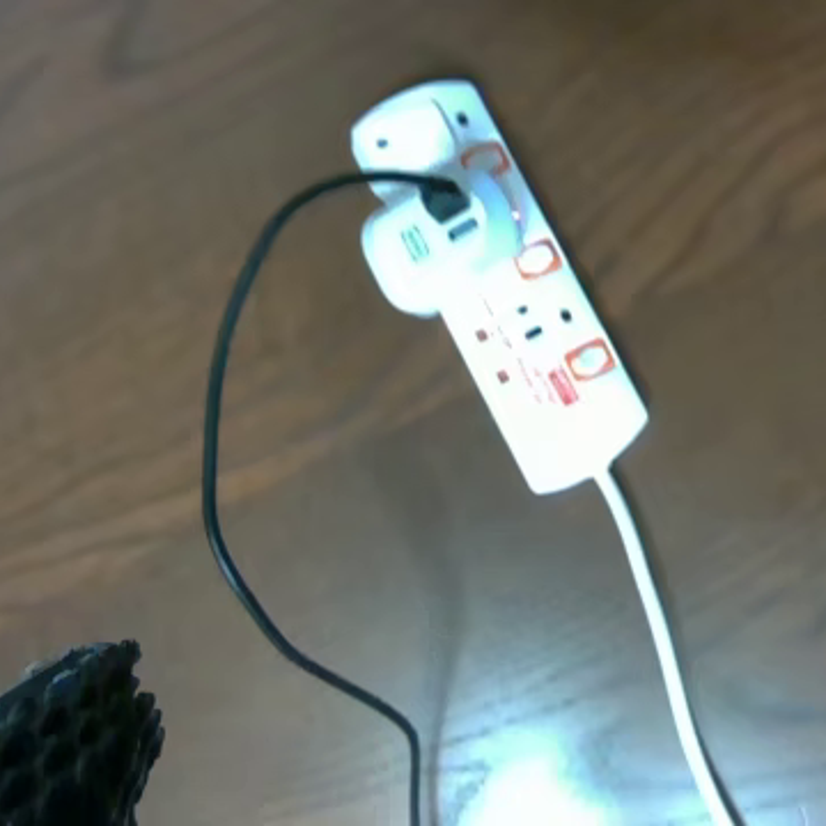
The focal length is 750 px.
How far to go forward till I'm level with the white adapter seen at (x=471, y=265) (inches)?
roughly 9.8 in
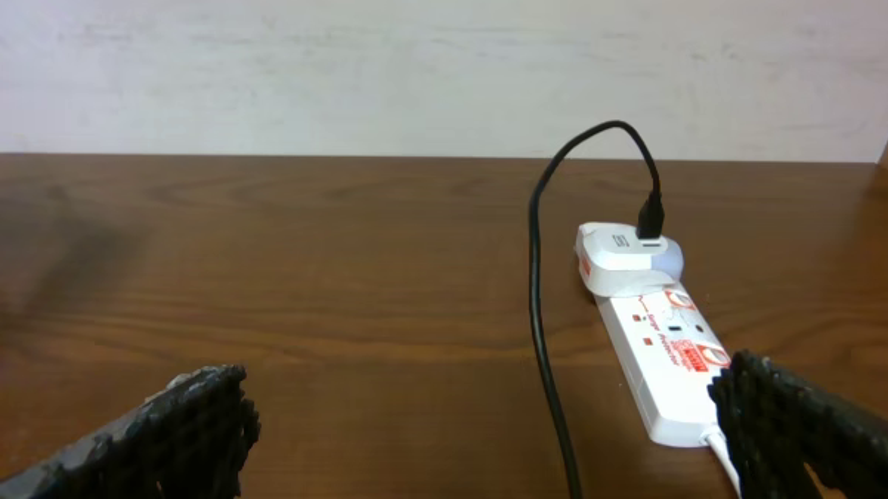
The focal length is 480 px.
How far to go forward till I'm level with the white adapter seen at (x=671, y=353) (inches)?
roughly 6.6 in
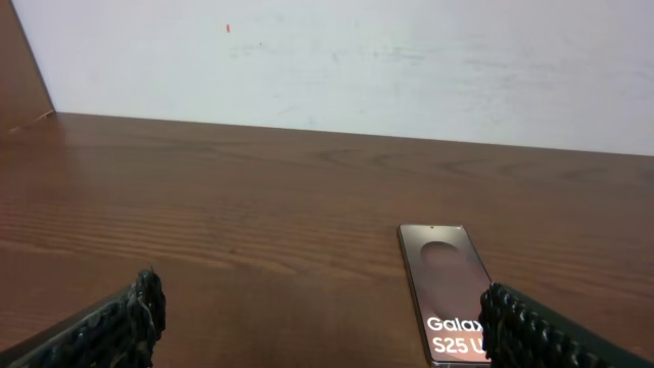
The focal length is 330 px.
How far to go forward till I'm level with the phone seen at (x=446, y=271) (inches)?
roughly 7.1 in
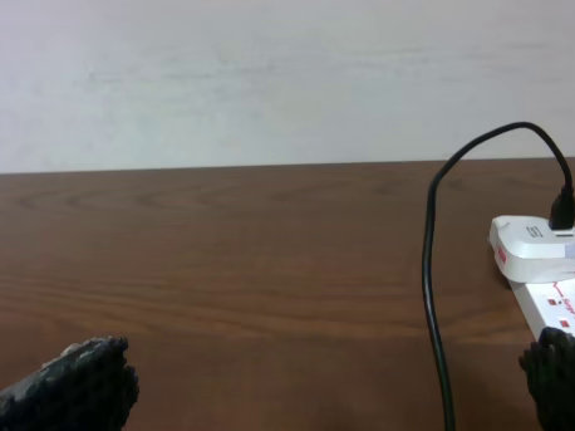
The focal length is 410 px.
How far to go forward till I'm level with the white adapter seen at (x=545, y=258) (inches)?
roughly 7.8 in
